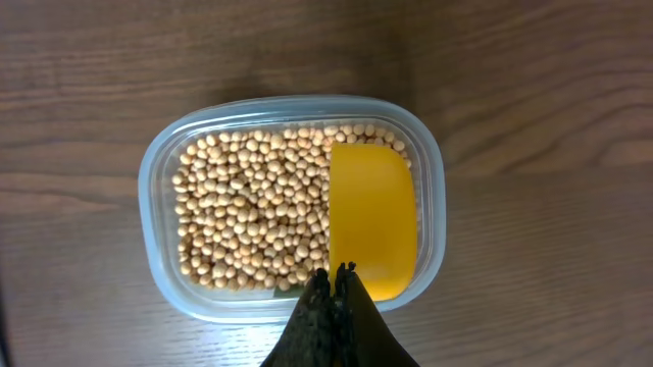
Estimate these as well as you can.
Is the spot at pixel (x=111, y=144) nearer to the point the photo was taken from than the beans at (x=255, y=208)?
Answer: No
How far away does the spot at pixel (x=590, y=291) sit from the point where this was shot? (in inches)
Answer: 10.3 inches
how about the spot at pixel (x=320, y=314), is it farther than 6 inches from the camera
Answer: No
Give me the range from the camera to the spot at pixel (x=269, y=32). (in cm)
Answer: 23.1 centimeters
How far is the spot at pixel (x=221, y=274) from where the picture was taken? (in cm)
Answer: 18.9 centimeters
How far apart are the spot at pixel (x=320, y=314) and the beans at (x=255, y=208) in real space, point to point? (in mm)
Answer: 128 millimeters
